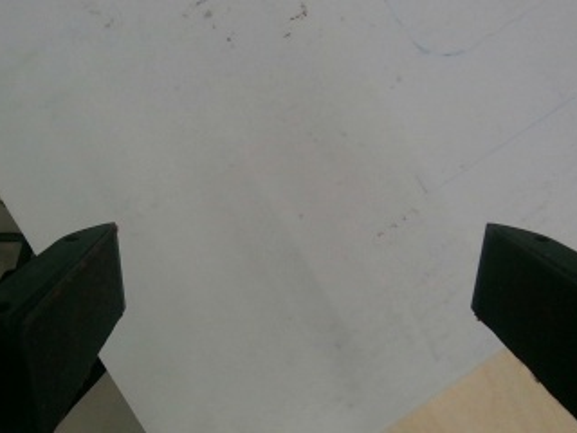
From where the picture was taken, the sheet seen at (267, 163) is about 10.7 inches away.
Looking through the camera, the spot at pixel (320, 266) is about 10.8 inches away.
Between the sheet seen at (267, 163) and the spot at pixel (280, 323), the distance is 4.4 inches.
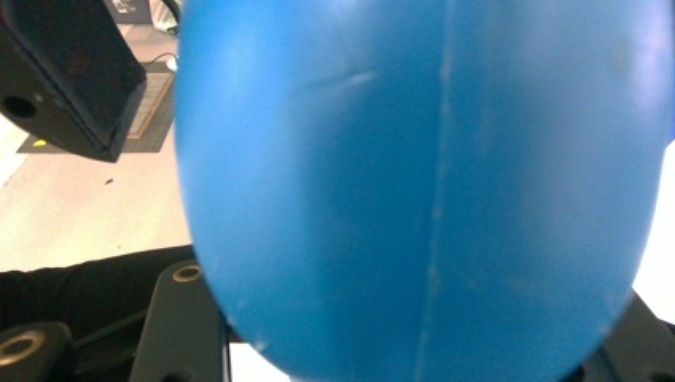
From where the picture was taken, the blue bottle seen at (414, 174) is about 1.8 inches away.
Looking through the camera, the spot at pixel (624, 142) is about 1.9 inches away.
Between the spot at pixel (328, 126) and the blue bottle seen at (414, 174), the distance is 0.5 inches.
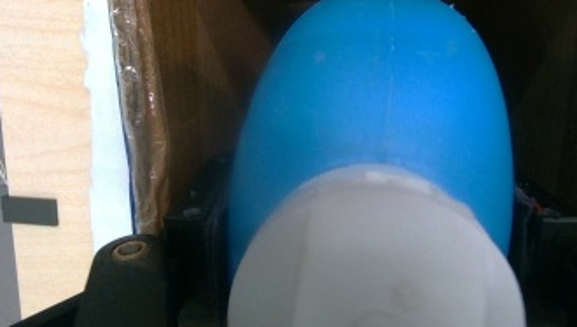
From where the picture was taken, the spot at pixel (104, 7) is about 9.7 inches away.
Looking through the camera, the spot at pixel (118, 144) is about 10.3 inches away.
Between the spot at pixel (104, 7) and the spot at pixel (83, 226), the distance is 6.3 inches.
